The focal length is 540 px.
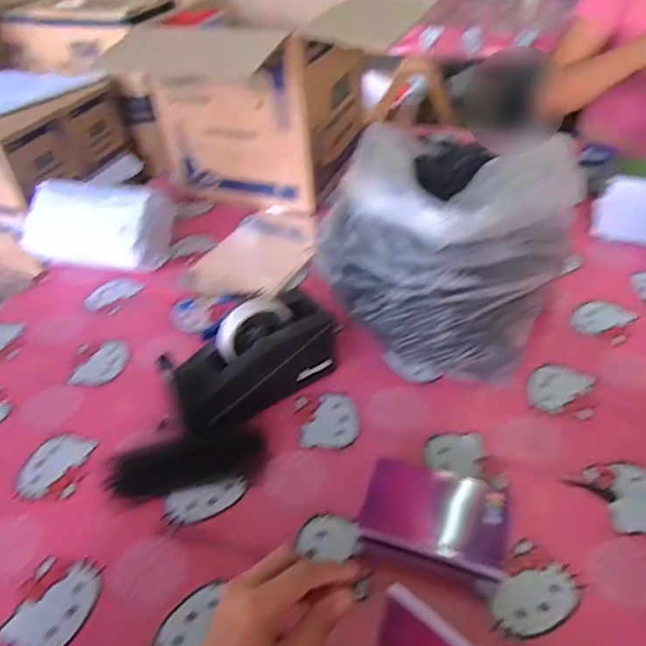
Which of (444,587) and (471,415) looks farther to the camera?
(471,415)

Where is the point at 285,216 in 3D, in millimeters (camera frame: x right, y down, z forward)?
(-69, -197, 991)

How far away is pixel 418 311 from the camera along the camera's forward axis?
633 millimetres

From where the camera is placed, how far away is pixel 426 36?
207.2 centimetres

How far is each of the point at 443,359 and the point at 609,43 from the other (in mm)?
893

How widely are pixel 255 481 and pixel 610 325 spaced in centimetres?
50.9

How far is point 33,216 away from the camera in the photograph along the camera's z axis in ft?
2.665

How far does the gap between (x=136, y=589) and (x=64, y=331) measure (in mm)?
406

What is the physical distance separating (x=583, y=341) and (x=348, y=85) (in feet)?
2.070

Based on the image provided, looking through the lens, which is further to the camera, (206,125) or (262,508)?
(206,125)

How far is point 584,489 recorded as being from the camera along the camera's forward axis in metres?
0.540

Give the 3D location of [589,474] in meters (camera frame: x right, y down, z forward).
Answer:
(0.274, 0.156, 0.552)

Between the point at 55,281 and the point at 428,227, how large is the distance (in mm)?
607

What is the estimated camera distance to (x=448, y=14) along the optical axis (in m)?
2.071

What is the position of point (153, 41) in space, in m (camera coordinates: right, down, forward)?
(-0.298, -0.494, 0.943)

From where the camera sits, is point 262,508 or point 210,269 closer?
point 262,508

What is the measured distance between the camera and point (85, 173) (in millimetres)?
2261

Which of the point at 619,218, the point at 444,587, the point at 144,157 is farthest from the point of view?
the point at 144,157

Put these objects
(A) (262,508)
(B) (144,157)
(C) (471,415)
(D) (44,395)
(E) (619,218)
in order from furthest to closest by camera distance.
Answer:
1. (B) (144,157)
2. (E) (619,218)
3. (D) (44,395)
4. (C) (471,415)
5. (A) (262,508)

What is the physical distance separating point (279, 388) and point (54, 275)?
0.470 m

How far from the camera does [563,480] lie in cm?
54.6

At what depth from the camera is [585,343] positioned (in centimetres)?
69.3

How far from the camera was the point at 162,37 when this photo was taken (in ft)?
3.103
